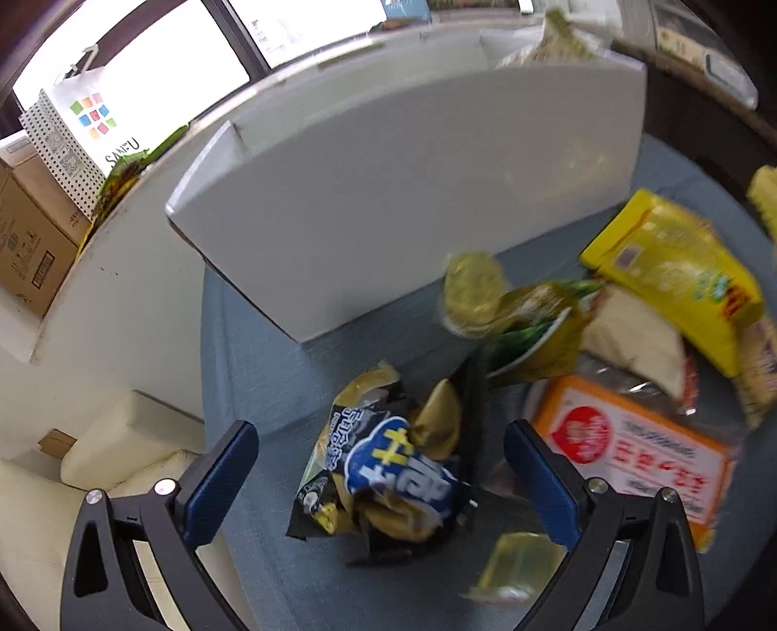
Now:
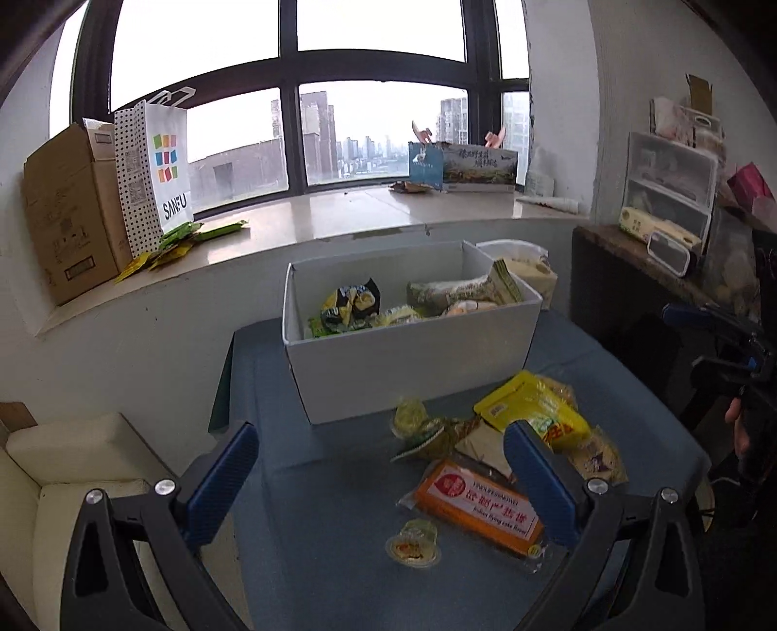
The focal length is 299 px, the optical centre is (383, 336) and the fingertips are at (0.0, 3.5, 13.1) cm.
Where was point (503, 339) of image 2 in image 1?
[605, 129]
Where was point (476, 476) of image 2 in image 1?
[626, 406]
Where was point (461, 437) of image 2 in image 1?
[586, 321]
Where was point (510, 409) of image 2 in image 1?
[650, 257]
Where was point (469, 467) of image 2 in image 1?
[610, 386]
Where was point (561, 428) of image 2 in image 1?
[739, 293]
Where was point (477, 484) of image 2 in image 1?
[631, 425]
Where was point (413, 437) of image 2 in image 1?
[493, 332]
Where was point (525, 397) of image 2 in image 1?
[659, 236]
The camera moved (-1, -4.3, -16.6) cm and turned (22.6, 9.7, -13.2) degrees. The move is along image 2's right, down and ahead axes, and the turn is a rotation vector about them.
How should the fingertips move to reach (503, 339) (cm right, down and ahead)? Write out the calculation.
Same point in image 1: (605, 129)
Lens distortion: too large to triangulate
Depth ~ 32.8 cm
Right of the camera ~ 14.0 cm
Down from the camera ~ 0.4 cm
Offset = (right, down, depth) - fingertips = (14.0, 0.4, 32.8) - (0.0, 3.5, 13.1) = (14.0, -3.1, 19.7) cm
Would closing now pinch that exact spot? no
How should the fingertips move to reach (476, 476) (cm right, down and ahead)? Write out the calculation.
Same point in image 1: (626, 406)
Lens distortion: noticeable, but triangulation still works here
With the camera's turn undone = (626, 406) rotated by (-22.6, -9.7, 13.2) degrees = (556, 590)
Shift in y = 590 - 476 = 114 px
Pixels from centre = 590 - 336 = 254 px
Depth = (focal length * move down - pixels from centre * move ahead) / shift = (299 * (-4.3) - 254 * (-16.6)) / 114 = (-1285.7 - (-4216.4)) / 114 = 2930.7 / 114 = 25.7 cm
Right of the camera ~ 9.0 cm
Down from the camera ~ 13.6 cm
Offset = (right, down, depth) - fingertips = (9.0, 13.6, 25.7) - (0.0, 3.5, 13.1) = (9.0, 10.1, 12.6) cm
Would closing now pinch that exact spot? no
